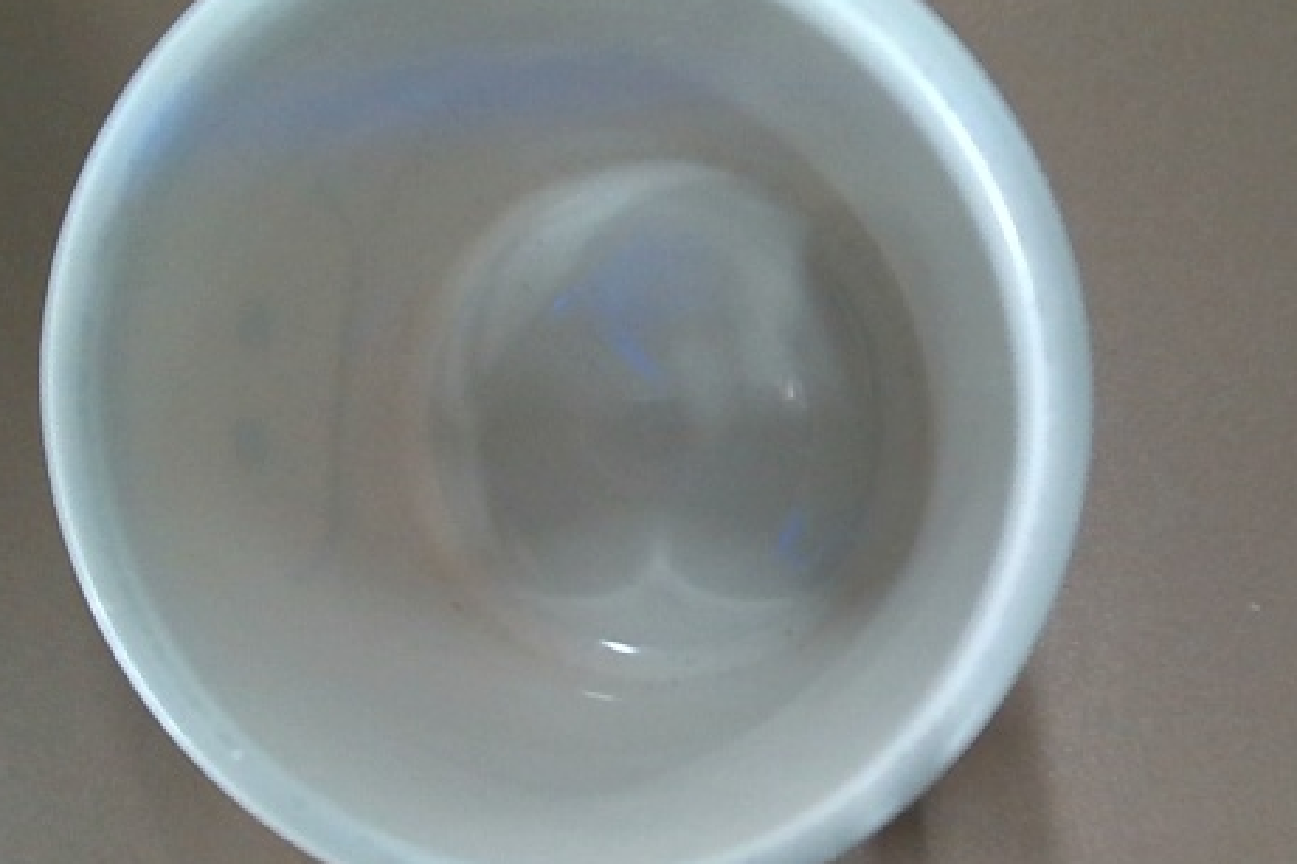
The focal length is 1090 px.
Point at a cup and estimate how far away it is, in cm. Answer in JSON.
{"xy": [569, 378], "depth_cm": 18.1}
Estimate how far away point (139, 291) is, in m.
0.10
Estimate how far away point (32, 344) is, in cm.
18.3
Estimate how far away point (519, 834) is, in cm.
10.9
